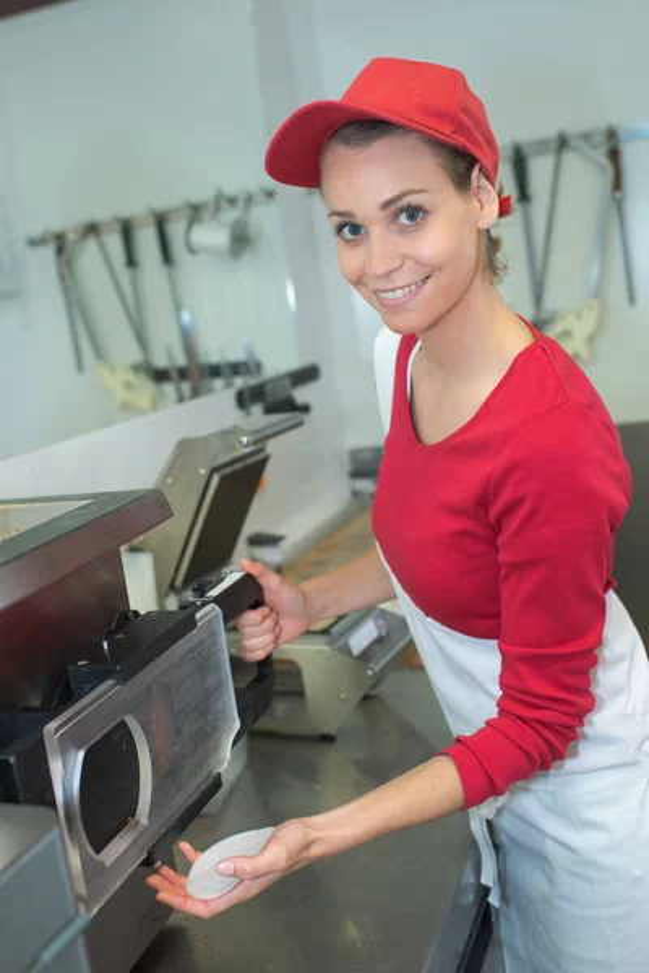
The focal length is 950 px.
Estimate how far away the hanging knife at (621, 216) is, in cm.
202.5
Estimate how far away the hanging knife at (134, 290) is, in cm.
190.3
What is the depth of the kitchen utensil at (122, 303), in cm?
188.4
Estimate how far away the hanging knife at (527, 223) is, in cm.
209.4
